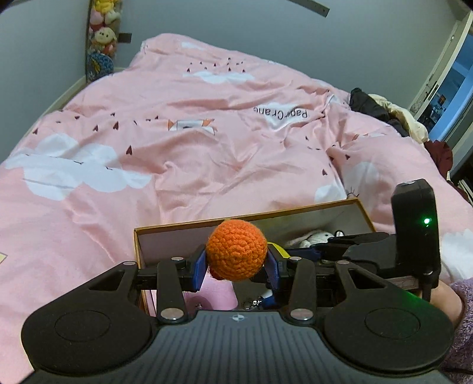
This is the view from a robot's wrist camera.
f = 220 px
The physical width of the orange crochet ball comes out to 0.036 m.
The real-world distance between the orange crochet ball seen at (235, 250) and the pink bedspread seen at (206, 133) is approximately 0.282 m.
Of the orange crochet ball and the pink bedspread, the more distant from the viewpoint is the pink bedspread.
